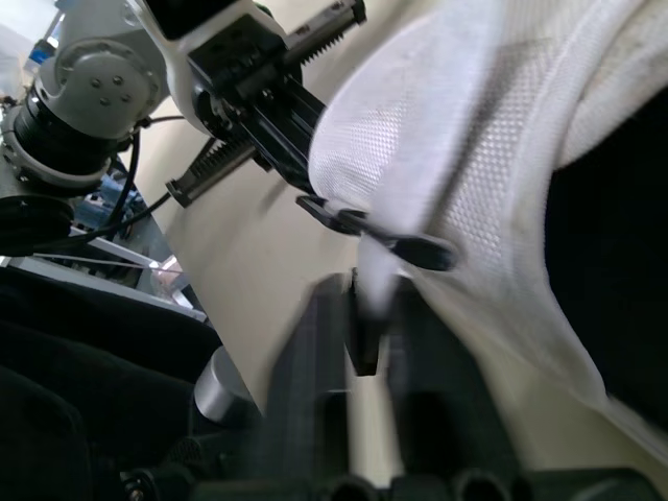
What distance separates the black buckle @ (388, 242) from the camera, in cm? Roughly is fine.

Around 8 cm.

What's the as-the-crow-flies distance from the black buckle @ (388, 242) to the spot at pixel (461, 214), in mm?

Roughly 17 mm in a straight line.

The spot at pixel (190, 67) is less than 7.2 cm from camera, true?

no

